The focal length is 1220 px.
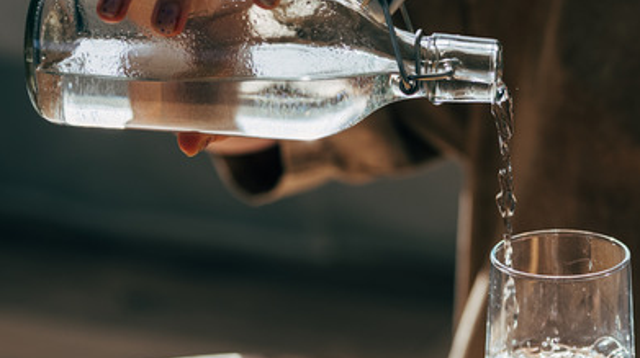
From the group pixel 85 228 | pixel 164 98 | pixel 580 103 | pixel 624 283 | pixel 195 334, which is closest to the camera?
pixel 624 283

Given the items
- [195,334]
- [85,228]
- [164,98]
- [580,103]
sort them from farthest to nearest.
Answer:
[85,228]
[195,334]
[580,103]
[164,98]

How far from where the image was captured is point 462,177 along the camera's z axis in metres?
2.52

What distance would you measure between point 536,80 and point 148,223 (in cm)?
194

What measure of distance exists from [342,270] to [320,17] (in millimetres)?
1940

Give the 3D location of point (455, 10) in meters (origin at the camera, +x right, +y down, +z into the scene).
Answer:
(0.13, -0.16, 1.14)

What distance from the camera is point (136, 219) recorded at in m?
2.97

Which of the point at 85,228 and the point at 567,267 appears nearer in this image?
the point at 567,267

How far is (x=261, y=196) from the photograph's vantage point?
1155mm

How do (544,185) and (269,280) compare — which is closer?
(544,185)

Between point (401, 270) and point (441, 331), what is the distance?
251 millimetres

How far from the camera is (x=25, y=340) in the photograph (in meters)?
2.50

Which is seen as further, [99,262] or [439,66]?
[99,262]

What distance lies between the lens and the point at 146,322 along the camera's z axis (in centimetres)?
254

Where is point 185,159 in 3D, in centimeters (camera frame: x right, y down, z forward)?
(-31, -4, 287)

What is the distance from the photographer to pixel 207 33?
0.79 metres

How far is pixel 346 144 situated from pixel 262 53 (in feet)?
1.19

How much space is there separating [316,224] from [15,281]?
26.7 inches

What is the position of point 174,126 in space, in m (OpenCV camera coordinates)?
(-0.10, -0.03, 0.82)

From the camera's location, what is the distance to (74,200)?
3061mm

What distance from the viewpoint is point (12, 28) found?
301 cm

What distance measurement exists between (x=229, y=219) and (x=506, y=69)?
1.76 metres

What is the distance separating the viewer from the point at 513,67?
1.16m
